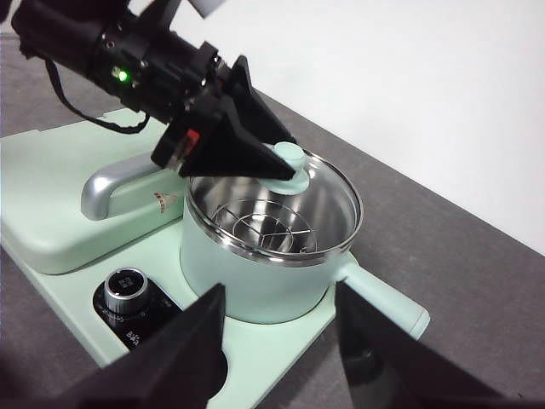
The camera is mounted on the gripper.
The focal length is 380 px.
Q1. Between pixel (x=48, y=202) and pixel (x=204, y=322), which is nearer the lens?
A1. pixel (x=204, y=322)

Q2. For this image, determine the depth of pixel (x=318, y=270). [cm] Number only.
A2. 31

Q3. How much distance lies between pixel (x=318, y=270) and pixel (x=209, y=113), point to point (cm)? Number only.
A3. 15

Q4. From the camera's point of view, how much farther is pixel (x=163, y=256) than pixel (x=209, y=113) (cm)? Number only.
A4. 12

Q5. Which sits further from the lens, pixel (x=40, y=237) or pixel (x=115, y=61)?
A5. pixel (x=40, y=237)

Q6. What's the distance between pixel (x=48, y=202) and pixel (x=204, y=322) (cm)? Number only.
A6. 31

